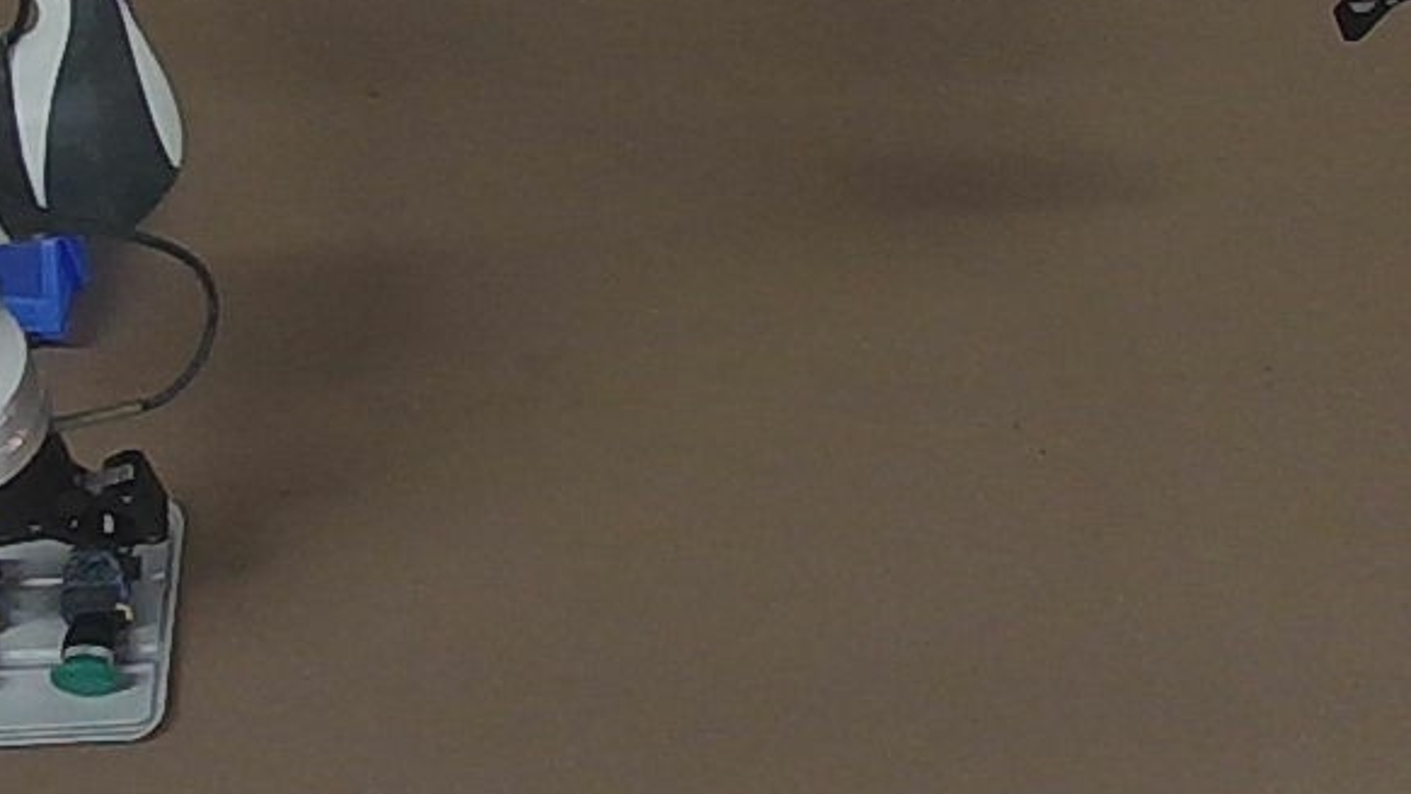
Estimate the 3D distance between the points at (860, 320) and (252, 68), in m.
0.491
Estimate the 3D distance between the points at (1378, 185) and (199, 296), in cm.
85.1
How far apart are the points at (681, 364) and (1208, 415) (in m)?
0.344
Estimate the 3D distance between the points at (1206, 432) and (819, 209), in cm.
29.3
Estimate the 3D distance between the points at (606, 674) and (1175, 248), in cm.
50.6
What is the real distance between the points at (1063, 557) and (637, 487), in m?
0.266
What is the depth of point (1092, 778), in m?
0.842
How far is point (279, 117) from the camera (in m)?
1.108
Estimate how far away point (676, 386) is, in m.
0.987
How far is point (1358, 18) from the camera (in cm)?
76.9
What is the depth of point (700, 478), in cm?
94.5
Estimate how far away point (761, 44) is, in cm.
116.3
